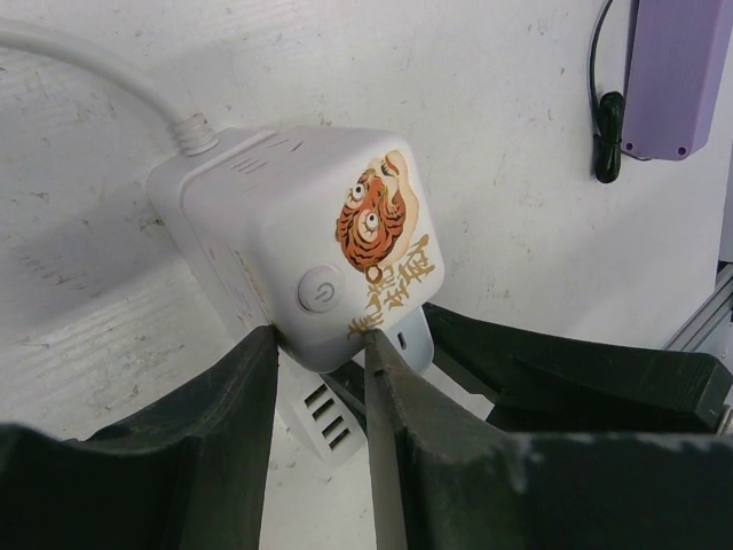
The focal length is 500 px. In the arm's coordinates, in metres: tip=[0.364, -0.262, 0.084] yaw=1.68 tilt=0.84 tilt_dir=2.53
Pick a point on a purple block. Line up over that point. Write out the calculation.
Purple block: pixel (683, 28)
Spot straight below the gripper: (318, 337)
Gap right in the image ~ 0.328 m
Gap up in the image ~ 0.129 m
Image right, in the arm's axes = (cos(yaw), sin(yaw)) = (cos(1.68), sin(1.68)) = (-0.109, 0.994)
Image up, in the arm's axes = (-sin(yaw), cos(yaw)) = (-0.994, -0.109)
Move = gap right * image right + gap up * image up = 0.328 * (-0.109, 0.994) + 0.129 * (-0.994, -0.109) = (-0.164, 0.312) m
New position = tip + move = (0.364, -0.262) + (-0.164, 0.312) = (0.200, 0.050) m
Length of the move = sqrt((-0.164)**2 + 0.312**2) = 0.352 m
Lined up to begin with (within 0.02 m)? 0.352 >= 0.02, so no
